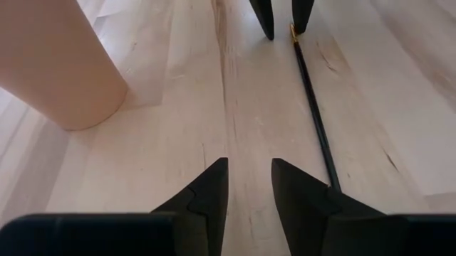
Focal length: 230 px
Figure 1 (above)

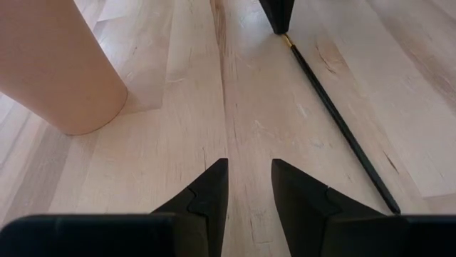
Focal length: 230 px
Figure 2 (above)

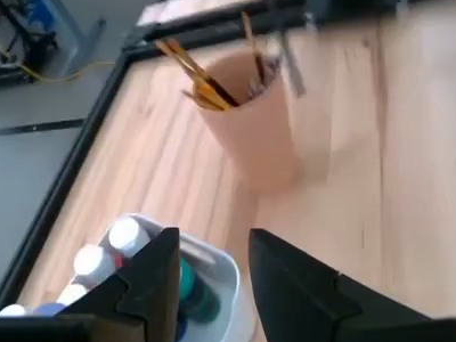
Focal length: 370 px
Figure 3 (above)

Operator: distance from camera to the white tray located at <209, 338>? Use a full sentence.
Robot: The distance from the camera to the white tray located at <209, 338> is 31.7 cm.
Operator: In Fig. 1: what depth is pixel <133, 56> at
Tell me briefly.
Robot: The scene depth at pixel <133, 56> is 20.7 cm.
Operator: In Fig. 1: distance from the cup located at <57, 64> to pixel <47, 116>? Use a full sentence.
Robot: Measured in 3D, the distance from the cup located at <57, 64> to pixel <47, 116> is 4.8 cm.
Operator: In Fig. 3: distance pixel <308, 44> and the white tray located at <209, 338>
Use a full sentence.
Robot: The direct distance between pixel <308, 44> and the white tray located at <209, 338> works out to 39.5 cm.
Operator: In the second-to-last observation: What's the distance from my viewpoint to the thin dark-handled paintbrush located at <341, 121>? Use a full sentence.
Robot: The thin dark-handled paintbrush located at <341, 121> has a depth from the camera of 13.8 cm.
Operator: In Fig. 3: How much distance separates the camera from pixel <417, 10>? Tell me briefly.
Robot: The range from the camera to pixel <417, 10> is 48.6 cm.
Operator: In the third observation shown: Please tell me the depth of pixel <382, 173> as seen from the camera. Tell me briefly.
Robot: The z-distance from the camera to pixel <382, 173> is 36.8 cm.
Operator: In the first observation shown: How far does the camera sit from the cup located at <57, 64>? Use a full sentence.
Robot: The cup located at <57, 64> appears at a camera distance of 13.0 cm.
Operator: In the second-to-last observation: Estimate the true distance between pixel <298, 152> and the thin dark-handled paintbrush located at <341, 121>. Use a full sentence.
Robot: In the real scene, pixel <298, 152> and the thin dark-handled paintbrush located at <341, 121> are separated by 3.3 cm, point to point.
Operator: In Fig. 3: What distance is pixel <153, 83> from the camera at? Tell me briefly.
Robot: The distance from the camera to pixel <153, 83> is 59.0 cm.
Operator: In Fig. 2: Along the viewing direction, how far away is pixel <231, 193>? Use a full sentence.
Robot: From where the picture was taken, pixel <231, 193> is about 12.5 cm away.
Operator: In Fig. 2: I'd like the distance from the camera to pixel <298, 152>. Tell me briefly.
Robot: The distance between the lens and pixel <298, 152> is 13.3 cm.
